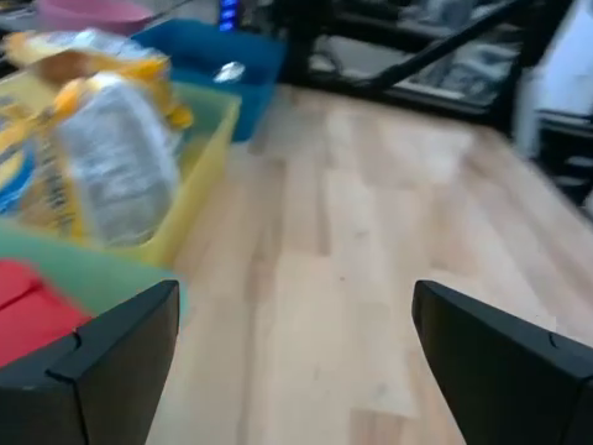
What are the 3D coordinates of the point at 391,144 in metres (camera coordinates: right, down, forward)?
(0.128, -0.108, 0.564)

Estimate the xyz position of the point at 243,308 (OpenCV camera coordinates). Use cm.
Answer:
(-3.6, 5.7, 26.4)

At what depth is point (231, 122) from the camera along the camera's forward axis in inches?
15.10

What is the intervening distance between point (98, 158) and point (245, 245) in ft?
0.447

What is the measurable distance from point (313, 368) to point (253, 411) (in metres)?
0.046

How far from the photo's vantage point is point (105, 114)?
22.2 cm

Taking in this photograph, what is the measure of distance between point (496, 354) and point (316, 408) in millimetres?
165

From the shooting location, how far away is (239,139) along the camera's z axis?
463 millimetres

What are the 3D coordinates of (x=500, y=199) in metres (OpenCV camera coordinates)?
(0.240, -0.027, 0.492)

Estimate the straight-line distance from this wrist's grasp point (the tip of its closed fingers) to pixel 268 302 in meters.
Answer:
0.170

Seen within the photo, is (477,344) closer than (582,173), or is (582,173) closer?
(477,344)

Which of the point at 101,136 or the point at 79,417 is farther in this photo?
the point at 101,136

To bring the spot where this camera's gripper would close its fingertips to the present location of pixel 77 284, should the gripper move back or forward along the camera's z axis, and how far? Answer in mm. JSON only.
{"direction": "forward", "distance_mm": 77}

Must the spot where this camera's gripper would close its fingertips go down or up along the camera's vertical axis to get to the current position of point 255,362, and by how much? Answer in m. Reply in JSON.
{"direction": "down", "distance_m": 0.062}

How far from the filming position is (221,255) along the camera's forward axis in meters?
0.301

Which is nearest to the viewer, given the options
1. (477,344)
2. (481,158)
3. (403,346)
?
(477,344)

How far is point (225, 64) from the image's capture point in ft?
2.132

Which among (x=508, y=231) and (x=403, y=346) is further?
(x=508, y=231)

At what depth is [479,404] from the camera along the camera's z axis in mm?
82

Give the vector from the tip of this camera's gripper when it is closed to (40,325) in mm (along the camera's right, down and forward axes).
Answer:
(-88, 15, 18)

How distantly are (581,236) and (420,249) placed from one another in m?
0.217

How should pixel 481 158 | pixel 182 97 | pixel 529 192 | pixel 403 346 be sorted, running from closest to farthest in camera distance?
pixel 403 346, pixel 182 97, pixel 529 192, pixel 481 158

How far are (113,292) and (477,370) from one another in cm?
16.2

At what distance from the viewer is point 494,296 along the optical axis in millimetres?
340

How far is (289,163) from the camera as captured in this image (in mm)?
449

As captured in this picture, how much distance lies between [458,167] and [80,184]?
47.9 cm

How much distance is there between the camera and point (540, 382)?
2.65 inches
